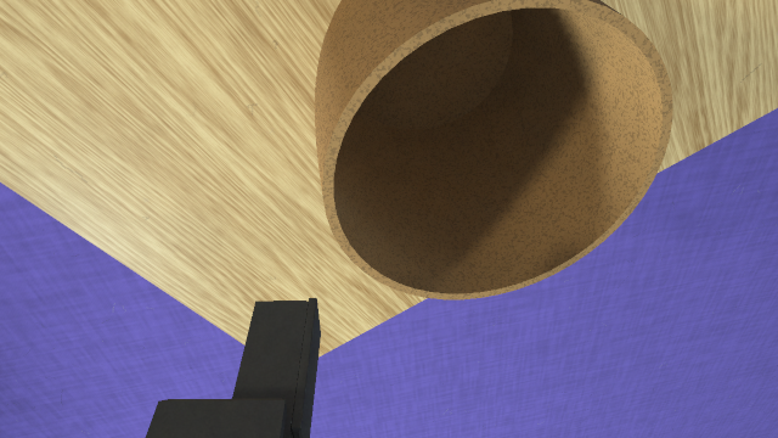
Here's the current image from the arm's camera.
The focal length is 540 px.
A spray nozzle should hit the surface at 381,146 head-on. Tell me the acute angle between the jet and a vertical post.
77 deg.
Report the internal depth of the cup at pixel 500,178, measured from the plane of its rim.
0.09 m.
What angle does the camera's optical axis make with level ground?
49 deg.
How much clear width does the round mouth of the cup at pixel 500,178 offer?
0.09 m.
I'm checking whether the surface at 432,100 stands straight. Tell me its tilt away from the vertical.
90 deg.
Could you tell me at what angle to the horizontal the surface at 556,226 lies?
89 deg.
